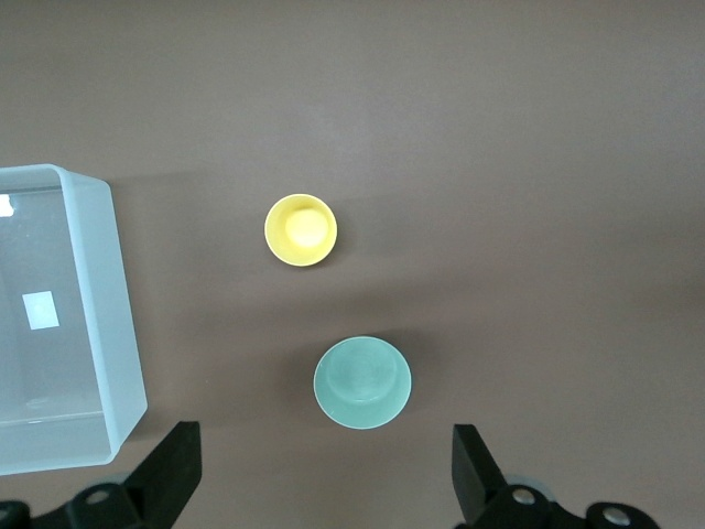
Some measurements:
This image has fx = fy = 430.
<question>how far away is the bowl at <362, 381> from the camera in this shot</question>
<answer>56.6 centimeters</answer>
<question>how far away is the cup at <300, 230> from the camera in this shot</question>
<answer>53.0 centimeters</answer>
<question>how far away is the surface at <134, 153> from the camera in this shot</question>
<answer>51.2 centimeters</answer>
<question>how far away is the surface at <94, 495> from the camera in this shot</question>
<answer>10.3 centimeters</answer>
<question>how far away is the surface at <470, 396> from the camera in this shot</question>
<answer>57.6 centimeters</answer>
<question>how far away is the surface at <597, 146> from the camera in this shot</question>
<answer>53.4 centimeters</answer>
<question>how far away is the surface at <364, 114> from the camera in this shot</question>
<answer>51.7 centimeters</answer>
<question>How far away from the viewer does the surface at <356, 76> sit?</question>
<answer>51.0 centimeters</answer>
